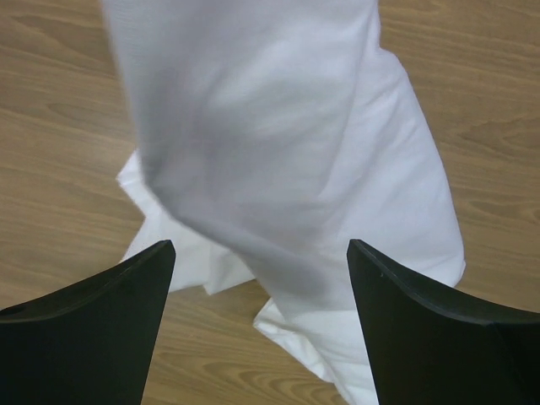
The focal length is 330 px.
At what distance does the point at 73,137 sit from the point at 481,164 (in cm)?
38.3

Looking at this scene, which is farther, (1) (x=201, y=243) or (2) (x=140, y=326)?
(1) (x=201, y=243)

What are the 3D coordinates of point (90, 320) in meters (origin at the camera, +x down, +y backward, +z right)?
(0.029, -0.083, -0.046)

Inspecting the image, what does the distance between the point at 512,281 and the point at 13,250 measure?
0.478m

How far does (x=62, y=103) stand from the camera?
313 mm

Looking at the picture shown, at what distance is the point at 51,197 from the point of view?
0.318m

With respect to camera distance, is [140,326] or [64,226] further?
[64,226]

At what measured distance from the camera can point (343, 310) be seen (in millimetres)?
216

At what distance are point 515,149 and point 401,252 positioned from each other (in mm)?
164

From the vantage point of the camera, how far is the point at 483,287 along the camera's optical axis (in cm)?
30.6

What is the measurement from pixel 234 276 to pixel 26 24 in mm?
308

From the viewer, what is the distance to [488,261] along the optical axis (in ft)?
0.999

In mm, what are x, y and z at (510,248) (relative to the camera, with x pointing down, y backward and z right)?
(41, -303, 221)

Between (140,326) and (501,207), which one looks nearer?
(140,326)

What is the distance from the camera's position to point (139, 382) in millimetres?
112

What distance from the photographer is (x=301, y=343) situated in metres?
0.297

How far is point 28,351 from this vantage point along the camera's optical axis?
0.062 m

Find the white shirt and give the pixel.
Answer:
(278, 126)
